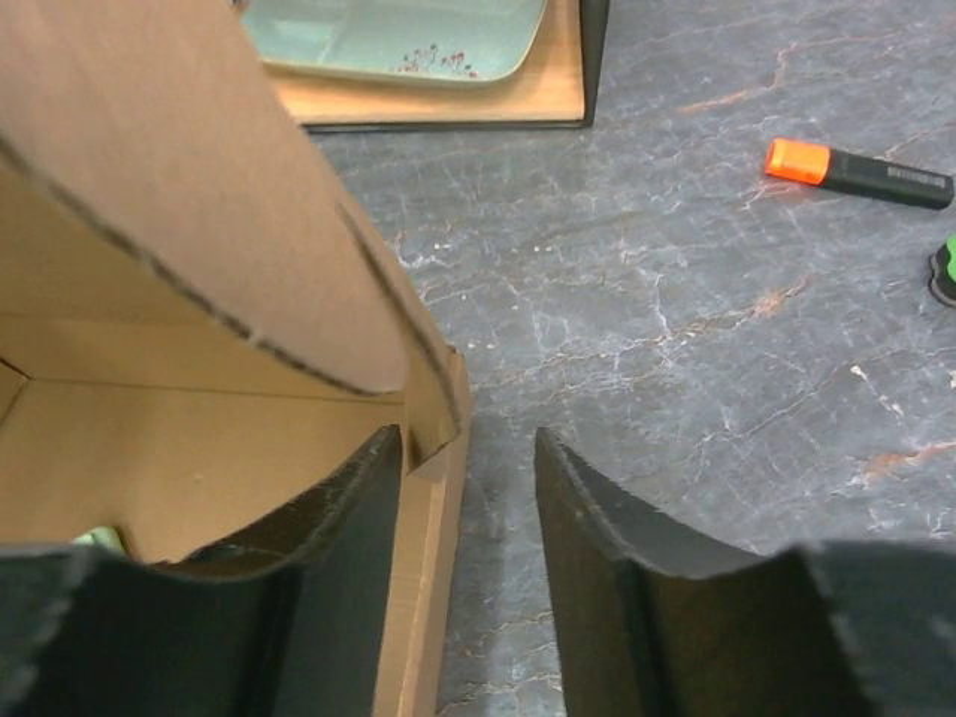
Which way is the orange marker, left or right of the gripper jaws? right
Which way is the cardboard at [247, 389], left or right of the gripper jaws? left
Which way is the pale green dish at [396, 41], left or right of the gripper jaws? left
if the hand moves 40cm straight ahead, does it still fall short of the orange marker No
